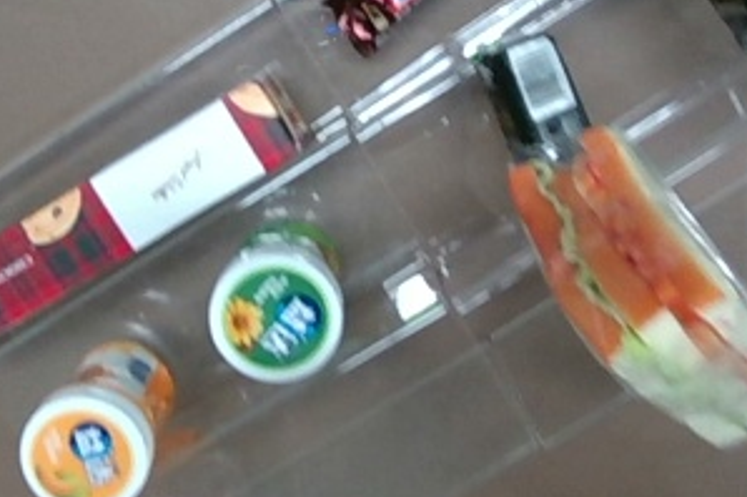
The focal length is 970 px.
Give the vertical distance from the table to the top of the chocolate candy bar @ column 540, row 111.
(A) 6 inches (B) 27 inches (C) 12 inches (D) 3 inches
A
